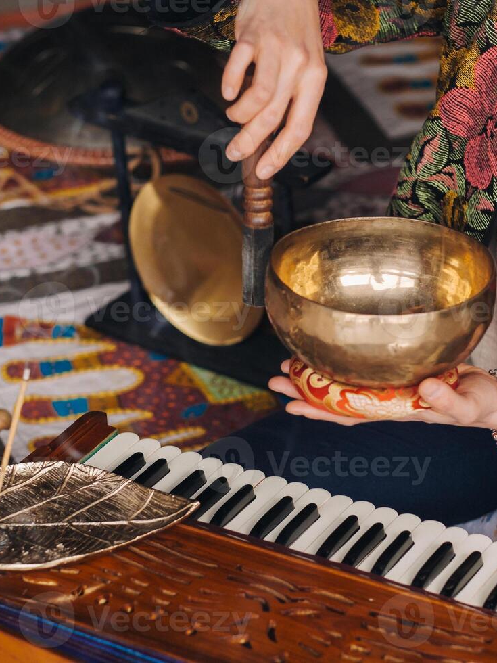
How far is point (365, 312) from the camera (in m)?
1.153
